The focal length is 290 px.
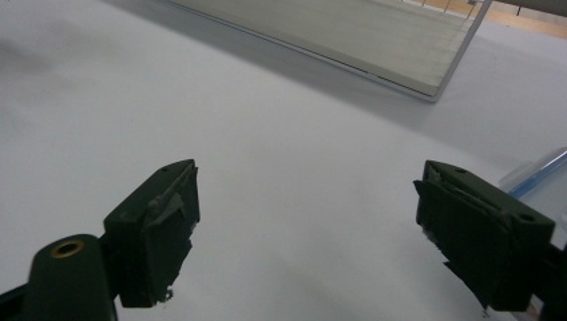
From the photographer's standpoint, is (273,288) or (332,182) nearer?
(273,288)

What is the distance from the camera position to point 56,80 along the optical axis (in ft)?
0.847

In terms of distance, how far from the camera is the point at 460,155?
21.3cm

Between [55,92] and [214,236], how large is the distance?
20.2 centimetres

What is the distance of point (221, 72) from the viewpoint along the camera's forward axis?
0.895 ft

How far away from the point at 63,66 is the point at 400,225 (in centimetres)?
32.2

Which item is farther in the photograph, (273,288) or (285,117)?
(285,117)

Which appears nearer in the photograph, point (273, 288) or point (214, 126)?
point (273, 288)

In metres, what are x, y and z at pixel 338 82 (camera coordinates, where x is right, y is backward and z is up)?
(0.051, -0.267, 0.072)

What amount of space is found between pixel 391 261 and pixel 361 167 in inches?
2.62

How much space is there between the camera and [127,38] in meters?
0.309

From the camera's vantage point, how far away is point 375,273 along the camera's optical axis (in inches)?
6.18

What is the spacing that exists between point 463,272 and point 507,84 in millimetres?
273

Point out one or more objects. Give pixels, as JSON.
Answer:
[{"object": "container", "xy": [534, 175]}]

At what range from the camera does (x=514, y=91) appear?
265mm

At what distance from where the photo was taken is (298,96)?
25.3 centimetres

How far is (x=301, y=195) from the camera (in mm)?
187

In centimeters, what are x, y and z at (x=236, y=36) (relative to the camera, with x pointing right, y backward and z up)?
(-5.1, -31.6, 13.4)
